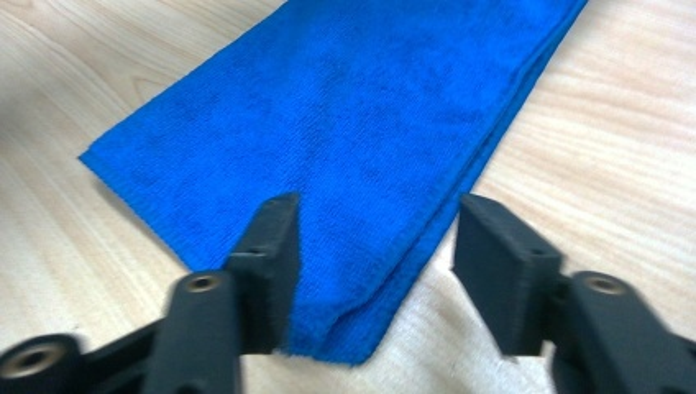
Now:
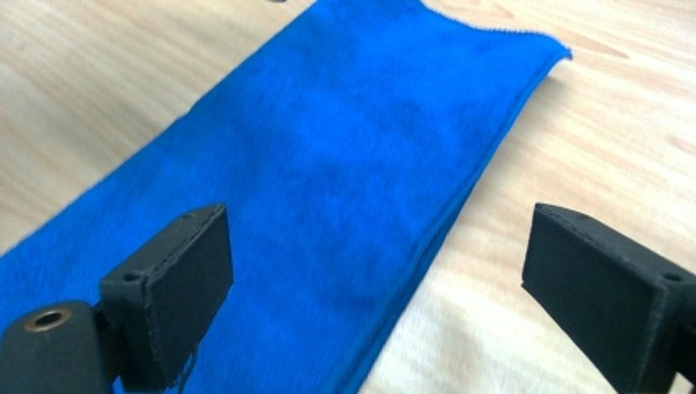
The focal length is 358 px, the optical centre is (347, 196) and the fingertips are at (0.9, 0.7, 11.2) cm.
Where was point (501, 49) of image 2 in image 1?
out of view
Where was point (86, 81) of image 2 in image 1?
out of view
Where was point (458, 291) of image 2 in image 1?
[553, 118]
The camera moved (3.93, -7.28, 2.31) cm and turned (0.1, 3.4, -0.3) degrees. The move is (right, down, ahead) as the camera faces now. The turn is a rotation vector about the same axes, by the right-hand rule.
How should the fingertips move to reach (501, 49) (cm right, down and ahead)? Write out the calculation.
In image 1: out of view, so can't triangulate
Depth by eye ≈ 19.7 cm
Right of the camera = (x - centre x) × depth / focal length = (501 - 347) × 19.7 / 358 = 8.5 cm
Down from the camera = (y - centre y) × depth / focal length = (49 - 196) × 19.7 / 358 = -8.1 cm
From the fingertips = (right, down, depth) - fingertips = (8.5, -8.1, 19.7) - (0.9, 0.7, 11.2) = (7.6, -8.8, 8.5) cm
Between the fingers? no
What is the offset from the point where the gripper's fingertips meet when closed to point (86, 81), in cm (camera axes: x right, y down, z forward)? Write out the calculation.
In image 1: out of view, so can't triangulate
Depth by eye ≈ 22.0 cm
Right of the camera ≈ -16.2 cm
Down from the camera ≈ -7.2 cm
From the fingertips = (right, down, depth) - fingertips = (-16.2, -7.2, 22.0) - (0.9, 0.7, 11.2) = (-17.1, -7.9, 10.8) cm
Between the fingers? no
